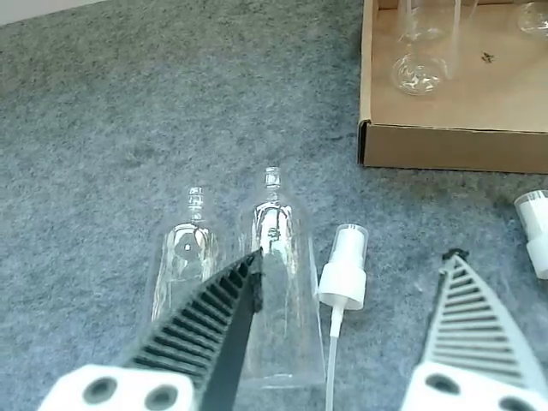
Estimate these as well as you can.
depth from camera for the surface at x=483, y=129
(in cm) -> 19.2
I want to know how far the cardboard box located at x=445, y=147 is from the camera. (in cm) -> 20.7
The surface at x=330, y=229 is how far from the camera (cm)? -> 22.1
